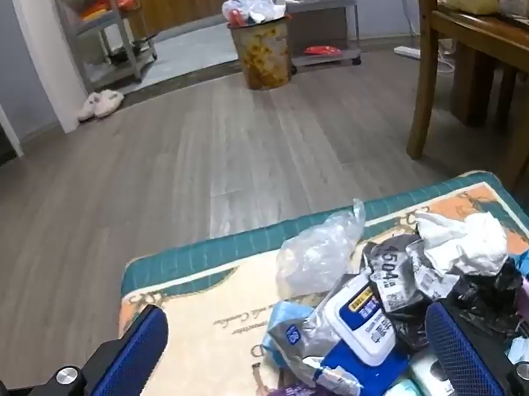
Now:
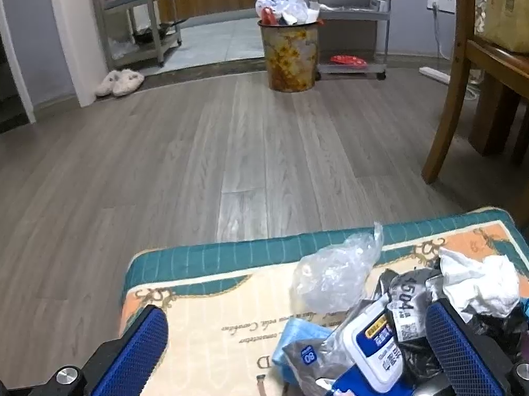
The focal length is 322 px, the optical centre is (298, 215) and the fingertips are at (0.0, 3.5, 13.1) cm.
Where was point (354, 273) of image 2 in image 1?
[335, 250]
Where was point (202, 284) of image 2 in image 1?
[191, 282]
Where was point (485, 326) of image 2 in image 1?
[475, 286]
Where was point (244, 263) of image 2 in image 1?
[230, 257]
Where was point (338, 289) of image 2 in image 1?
[320, 267]
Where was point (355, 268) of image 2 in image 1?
[336, 245]
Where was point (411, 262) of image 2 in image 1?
[397, 234]
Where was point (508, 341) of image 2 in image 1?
[502, 300]
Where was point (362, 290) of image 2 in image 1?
[346, 266]
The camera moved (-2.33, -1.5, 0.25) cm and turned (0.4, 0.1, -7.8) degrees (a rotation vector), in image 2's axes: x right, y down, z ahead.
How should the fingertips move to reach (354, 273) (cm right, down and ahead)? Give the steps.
Match in image 1: (335, 250)
Lens distortion: small
With the camera's turn undone = (335, 250) rotated by (-0.4, -0.1, 7.8) degrees = (329, 257)
Shift in x = 329 - 354 = -25 px
Pixels from centre = 329 - 298 = 31 px
Depth = (focal length × move right - pixels from centre × move ahead) / shift = (322 × (-2.33) - 31 × 0.25) / (-25) = (-750.26 - 7.75) / (-25) = -758.01 / (-25) = 30.3 cm
Right of the camera = (x - centre x) × depth / focal length = (354 - 298) × 30.3 / 322 = 5.3 cm
Down from the camera = (y - centre y) × depth / focal length = (273 - 215) × 30.3 / 322 = 5.5 cm
Offset = (right, down, depth) - fingertips = (5.3, 5.5, 30.3) - (0.0, 3.5, 13.1) = (5.3, 2.0, 17.2) cm
Between the fingers? no
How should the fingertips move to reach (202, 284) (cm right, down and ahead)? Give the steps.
Match in image 1: (191, 282)
Lens distortion: too large to triangulate
Depth by eye ≈ 33.9 cm
Right of the camera ≈ -10.7 cm
Down from the camera ≈ 7.5 cm
Offset = (right, down, depth) - fingertips = (-10.7, 7.5, 33.9) - (0.0, 3.5, 13.1) = (-10.7, 4.0, 20.8) cm
Between the fingers? no
